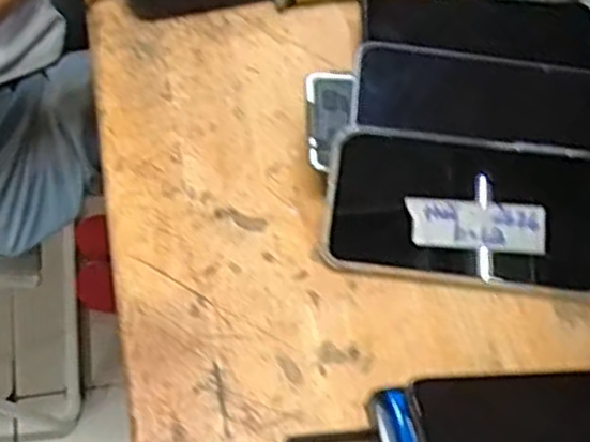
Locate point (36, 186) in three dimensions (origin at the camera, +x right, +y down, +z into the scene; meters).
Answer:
(-0.228, -0.031, 0.673)

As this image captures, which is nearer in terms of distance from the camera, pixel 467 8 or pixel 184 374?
pixel 184 374

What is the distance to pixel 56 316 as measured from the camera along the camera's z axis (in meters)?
1.098

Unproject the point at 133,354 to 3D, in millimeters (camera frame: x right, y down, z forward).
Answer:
(-83, 69, 397)

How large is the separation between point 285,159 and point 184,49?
10.9 cm

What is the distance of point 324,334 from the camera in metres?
0.418

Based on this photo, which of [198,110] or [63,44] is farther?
[63,44]

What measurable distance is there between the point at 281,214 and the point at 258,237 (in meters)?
0.021

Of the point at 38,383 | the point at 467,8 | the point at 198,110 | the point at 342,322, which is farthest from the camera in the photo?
the point at 38,383

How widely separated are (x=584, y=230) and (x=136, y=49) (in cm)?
29.0

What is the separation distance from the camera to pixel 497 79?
1.568 feet

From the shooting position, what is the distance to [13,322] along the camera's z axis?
1.092 meters

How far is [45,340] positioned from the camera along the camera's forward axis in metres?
1.091

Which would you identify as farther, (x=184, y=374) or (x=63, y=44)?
(x=63, y=44)

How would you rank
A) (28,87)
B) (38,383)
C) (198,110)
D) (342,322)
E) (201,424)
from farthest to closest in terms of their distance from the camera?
(38,383) > (28,87) > (198,110) > (342,322) > (201,424)

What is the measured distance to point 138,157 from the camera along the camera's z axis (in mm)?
467

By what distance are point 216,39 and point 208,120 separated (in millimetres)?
71

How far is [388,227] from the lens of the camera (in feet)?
1.429

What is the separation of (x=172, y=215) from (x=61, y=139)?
279mm

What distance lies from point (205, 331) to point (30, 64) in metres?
0.375

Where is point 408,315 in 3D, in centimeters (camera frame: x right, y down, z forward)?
(5.9, 5.0, 42.8)

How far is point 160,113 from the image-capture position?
484mm

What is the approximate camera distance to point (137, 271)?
1.387 ft
